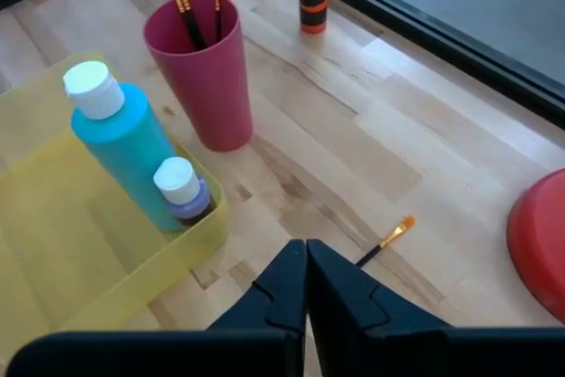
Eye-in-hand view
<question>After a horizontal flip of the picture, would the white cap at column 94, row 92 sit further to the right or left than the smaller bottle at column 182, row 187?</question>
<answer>Right</answer>
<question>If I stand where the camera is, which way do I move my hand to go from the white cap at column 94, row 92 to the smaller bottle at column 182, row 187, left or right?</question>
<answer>Right</answer>
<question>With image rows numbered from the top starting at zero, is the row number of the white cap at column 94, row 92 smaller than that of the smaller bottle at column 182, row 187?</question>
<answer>Yes</answer>
